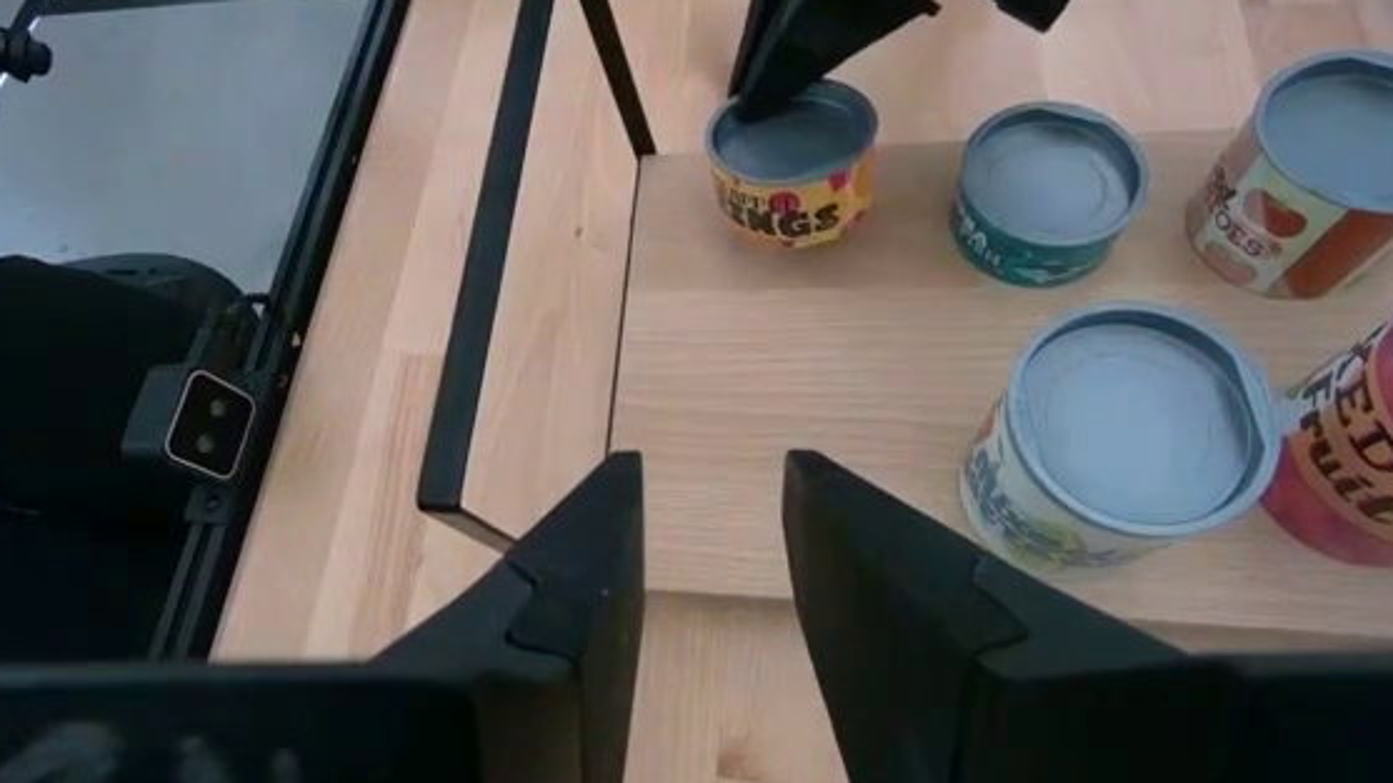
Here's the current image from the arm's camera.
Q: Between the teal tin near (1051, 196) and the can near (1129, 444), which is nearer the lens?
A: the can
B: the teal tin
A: A
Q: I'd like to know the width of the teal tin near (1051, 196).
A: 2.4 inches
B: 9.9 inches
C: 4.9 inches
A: A
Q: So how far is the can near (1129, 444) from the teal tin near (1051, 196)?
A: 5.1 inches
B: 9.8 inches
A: A
